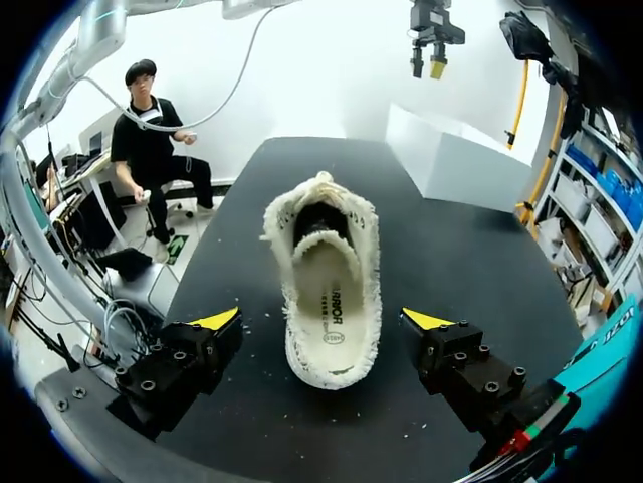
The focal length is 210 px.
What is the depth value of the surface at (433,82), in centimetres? It's roughly 104.6 centimetres from the lens.
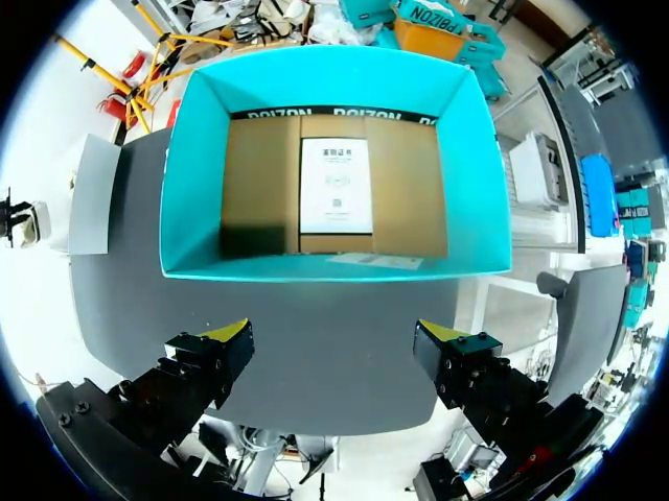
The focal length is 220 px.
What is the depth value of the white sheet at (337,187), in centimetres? It's roughly 34.7 centimetres from the lens.
